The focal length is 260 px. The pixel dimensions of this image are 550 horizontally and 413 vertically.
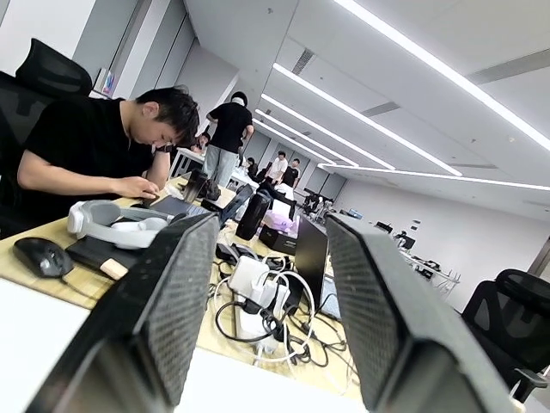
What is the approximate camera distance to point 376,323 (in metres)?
0.063

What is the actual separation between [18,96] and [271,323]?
101.3 cm

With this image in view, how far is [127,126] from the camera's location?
0.924 meters

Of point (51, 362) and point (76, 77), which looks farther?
point (76, 77)

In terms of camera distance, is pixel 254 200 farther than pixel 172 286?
Yes

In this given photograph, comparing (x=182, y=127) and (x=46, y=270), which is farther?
(x=182, y=127)

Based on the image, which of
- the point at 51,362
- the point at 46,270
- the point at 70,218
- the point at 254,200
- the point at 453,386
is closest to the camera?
the point at 453,386

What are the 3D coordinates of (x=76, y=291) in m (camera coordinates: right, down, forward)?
(-0.315, 0.126, 0.417)

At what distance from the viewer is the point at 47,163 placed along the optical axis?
0.773m

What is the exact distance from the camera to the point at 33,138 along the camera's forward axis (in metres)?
0.768

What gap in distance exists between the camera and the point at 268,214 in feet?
4.142

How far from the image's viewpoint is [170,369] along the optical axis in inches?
2.43

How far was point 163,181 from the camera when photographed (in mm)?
1160

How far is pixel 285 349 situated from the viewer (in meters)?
0.491

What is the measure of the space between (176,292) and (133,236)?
517 mm

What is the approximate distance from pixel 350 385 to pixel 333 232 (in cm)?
57.6

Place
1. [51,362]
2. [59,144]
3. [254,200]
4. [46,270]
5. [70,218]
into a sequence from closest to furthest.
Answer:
[51,362], [46,270], [70,218], [59,144], [254,200]

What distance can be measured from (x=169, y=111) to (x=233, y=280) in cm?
64.9

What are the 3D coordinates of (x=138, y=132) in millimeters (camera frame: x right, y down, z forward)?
(-479, -287, 930)

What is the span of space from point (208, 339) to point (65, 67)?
3.592 feet

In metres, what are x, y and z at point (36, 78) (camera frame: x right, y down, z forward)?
(-0.785, -0.443, 0.848)

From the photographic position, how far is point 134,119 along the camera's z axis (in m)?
0.913
